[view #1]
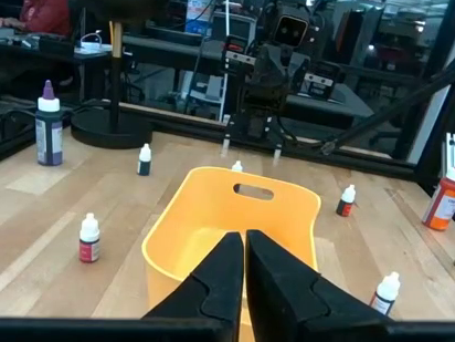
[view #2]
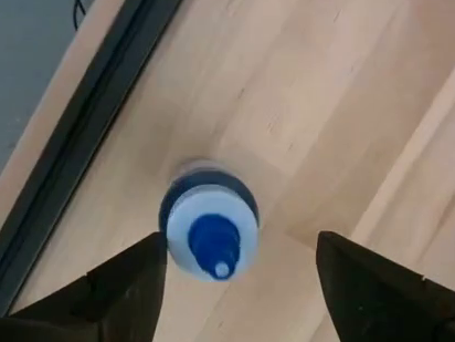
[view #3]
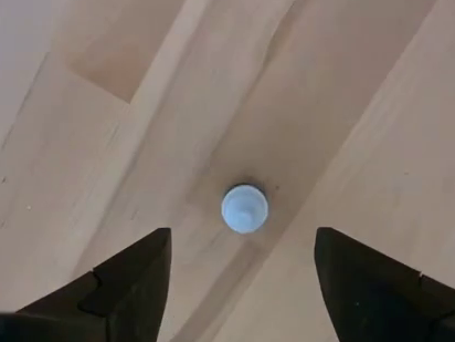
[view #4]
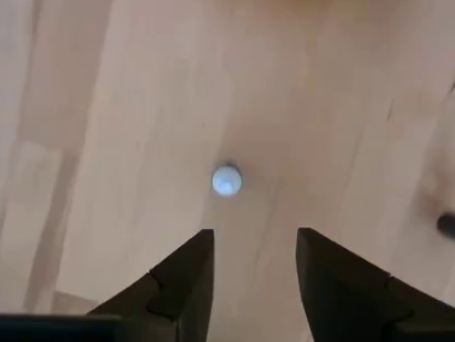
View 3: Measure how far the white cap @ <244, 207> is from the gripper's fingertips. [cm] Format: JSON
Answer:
{"value_cm": 4.0}
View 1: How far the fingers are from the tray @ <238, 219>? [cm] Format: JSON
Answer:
{"value_cm": 31.7}
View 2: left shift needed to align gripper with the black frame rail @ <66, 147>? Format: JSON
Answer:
{"value": true}
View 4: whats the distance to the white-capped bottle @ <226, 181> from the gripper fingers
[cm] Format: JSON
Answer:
{"value_cm": 13.5}
